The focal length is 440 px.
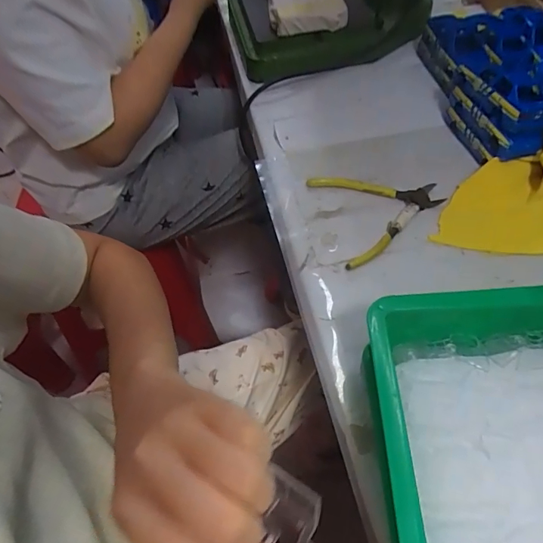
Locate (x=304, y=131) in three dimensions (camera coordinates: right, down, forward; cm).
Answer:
(4.4, -18.8, 59.0)

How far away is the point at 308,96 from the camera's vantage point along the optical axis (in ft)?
2.079

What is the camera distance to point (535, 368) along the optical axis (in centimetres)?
34.0

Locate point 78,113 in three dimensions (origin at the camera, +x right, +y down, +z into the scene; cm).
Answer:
(-21.9, -17.8, 49.7)

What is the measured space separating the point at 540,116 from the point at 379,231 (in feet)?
0.717

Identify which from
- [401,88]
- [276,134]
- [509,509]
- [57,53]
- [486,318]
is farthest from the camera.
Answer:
[401,88]

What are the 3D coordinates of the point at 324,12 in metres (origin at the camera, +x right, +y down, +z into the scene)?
(0.073, -0.353, 0.597)

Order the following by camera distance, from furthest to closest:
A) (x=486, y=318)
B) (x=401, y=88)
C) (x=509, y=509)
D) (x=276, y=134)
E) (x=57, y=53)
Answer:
(x=401, y=88), (x=276, y=134), (x=57, y=53), (x=486, y=318), (x=509, y=509)

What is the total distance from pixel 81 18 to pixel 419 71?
465mm

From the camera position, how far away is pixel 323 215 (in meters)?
0.503

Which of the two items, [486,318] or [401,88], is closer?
[486,318]

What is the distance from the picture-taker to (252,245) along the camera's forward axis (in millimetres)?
1285

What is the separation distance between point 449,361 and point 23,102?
1.673 feet

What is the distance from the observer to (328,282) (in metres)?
0.452

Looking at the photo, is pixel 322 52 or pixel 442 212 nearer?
pixel 442 212

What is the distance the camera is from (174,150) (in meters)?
0.730

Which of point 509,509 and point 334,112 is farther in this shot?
point 334,112

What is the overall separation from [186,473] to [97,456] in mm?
306

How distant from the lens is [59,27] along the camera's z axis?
44.8 centimetres

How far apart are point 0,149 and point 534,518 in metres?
0.724

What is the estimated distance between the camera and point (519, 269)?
17.88 inches

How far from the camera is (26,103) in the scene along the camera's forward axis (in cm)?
48.6

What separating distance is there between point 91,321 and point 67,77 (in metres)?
0.636
